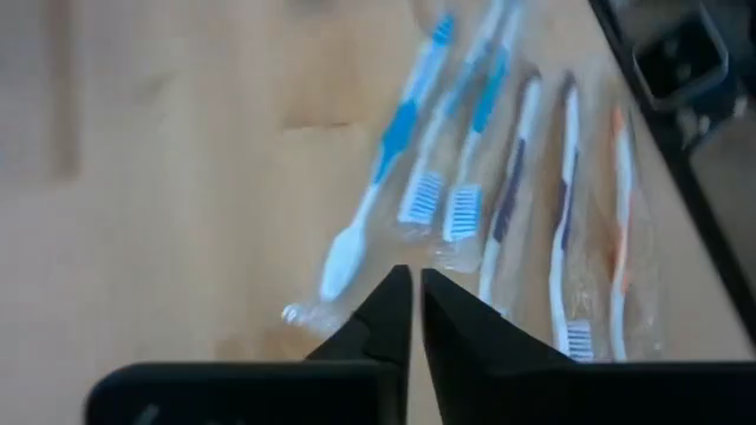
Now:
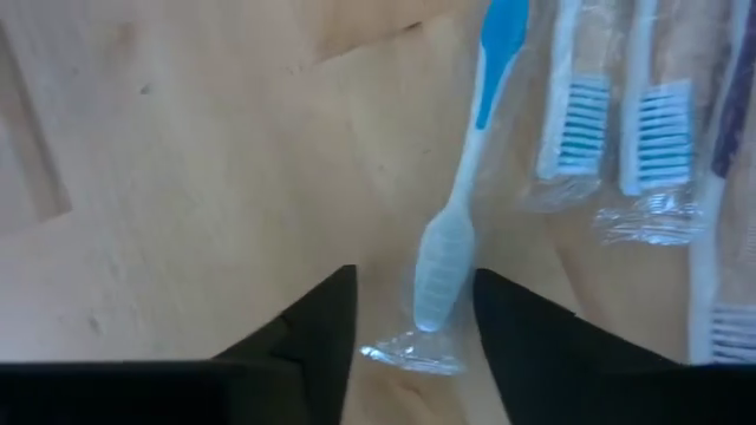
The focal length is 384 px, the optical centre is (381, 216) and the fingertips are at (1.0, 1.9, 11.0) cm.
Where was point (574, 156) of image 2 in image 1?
[419, 212]
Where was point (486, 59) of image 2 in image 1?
[384, 150]
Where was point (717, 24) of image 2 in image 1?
[502, 160]
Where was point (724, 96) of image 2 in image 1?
[502, 200]
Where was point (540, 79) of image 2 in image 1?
[408, 168]
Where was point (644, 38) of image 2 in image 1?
[465, 160]
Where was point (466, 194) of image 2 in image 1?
[363, 220]
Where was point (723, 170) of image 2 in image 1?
[499, 238]
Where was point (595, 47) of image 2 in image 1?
[439, 160]
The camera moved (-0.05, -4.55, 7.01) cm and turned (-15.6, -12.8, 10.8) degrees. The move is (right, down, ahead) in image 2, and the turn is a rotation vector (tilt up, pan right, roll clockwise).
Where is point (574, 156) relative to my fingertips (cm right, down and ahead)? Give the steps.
Same point in image 1: (419, 212)
Lens distortion: small
Without the rotation = (419, 212) rotated by (15.6, 12.8, -10.8) degrees = (501, 85)
Shift in x = 501 - 574 = -73 px
Pixels from centre = 501 - 381 = 120 px
Depth = (focal length * move right - pixels from centre * move ahead) / shift = (384 * (-0.05) - 120 * 7.01) / (-73) = (-19.2 - 841.2) / (-73) = -860.4 / (-73) = 11.8 cm
Right of the camera = (x - centre x) * depth / focal length = (574 - 381) * 11.8 / 384 = 5.9 cm
Down from the camera = (y - centre y) * depth / focal length = (156 - 216) * 11.8 / 384 = -1.8 cm
From the fingertips = (right, down, depth) - fingertips = (5.9, -1.8, 11.8) - (1.0, 1.9, 11.0) = (4.9, -3.7, 0.8) cm
Between the fingers? no
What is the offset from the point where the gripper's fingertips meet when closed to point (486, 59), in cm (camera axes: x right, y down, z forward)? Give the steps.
Same point in image 1: (384, 150)
Lens distortion: small
Without the rotation = (384, 150) rotated by (15.6, 12.8, -10.8) degrees = (451, 23)
Shift in y = 23 - 59 = -36 px
Pixels from centre = 23 - 216 = -193 px
Depth = (focal length * move down - pixels from centre * move ahead) / shift = (384 * (-4.55) - (-193) * 7.01) / (-36) = (-1747.2 - (-1352.93)) / (-36) = -394.27 / (-36) = 11.0 cm
Right of the camera = (x - centre x) * depth / focal length = (486 - 381) * 11.0 / 384 = 3.0 cm
Down from the camera = (y - centre y) * depth / focal length = (59 - 216) * 11.0 / 384 = -4.5 cm
From the fingertips = (right, down, depth) - fingertips = (3.0, -4.5, 11.0) - (1.0, 1.9, 11.0) = (2.0, -6.4, 0.0) cm
Between the fingers? no
